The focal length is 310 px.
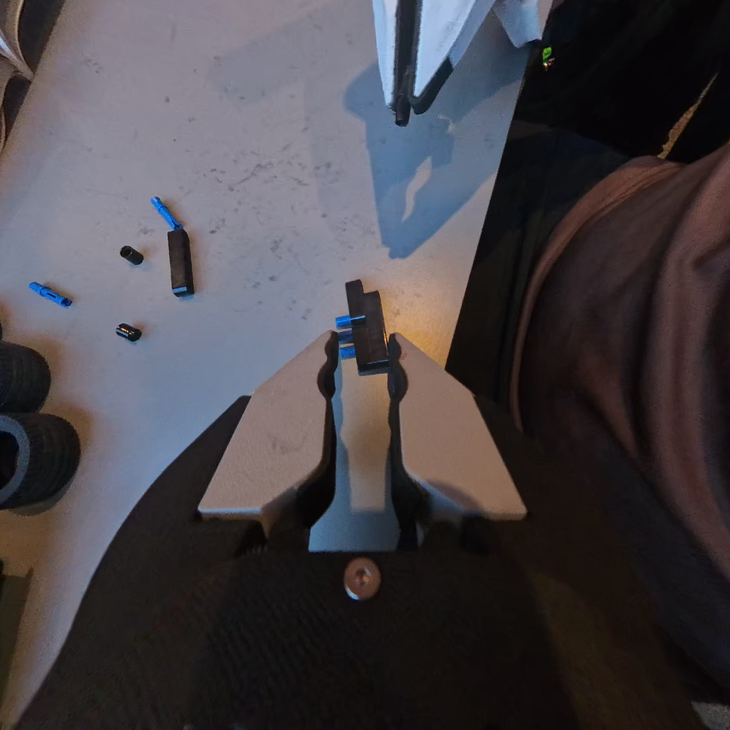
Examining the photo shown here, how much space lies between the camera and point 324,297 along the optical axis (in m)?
0.163

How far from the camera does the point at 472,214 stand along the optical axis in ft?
0.542

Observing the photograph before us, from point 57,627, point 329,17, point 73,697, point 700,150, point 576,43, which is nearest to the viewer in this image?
point 73,697

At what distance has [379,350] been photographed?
0.147m

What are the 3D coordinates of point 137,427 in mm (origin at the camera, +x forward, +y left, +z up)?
(157, 117, -32)

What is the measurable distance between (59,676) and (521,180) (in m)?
0.344

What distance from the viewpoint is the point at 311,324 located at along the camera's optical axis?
0.161 m

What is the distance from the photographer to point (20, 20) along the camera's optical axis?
0.719ft

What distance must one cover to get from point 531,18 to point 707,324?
0.135 meters

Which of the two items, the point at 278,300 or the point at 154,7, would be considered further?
the point at 154,7

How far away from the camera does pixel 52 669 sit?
4.4 centimetres

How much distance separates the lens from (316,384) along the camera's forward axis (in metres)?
0.099

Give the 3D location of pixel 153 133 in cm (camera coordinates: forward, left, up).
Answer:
(19.2, 13.3, 14.6)

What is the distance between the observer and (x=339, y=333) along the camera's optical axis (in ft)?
0.511

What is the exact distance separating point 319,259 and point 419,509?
0.138 meters

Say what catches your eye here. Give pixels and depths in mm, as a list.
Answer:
- black-and-blue lego assembly (365, 327): 150 mm
- scuffed grey worktop (256, 130): 187 mm

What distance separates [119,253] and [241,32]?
0.168 metres

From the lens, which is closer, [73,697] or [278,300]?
[73,697]
